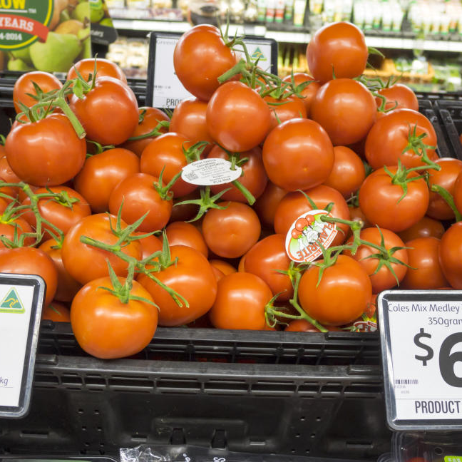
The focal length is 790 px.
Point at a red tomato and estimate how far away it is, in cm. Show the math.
Position in the image: (112, 319)
Endpoints: (71, 309), (155, 330)
Size in pixels = sqrt((155 - 71)**2 + (330 - 309)**2) = 87 px
Physical size ~ 6.8 cm
Distance from the camera = focal length * physical size / size in pixels = 790 * 6.8 / 87 = 61.7 cm
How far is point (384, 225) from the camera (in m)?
0.736
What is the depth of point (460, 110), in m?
0.990
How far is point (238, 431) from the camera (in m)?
0.718
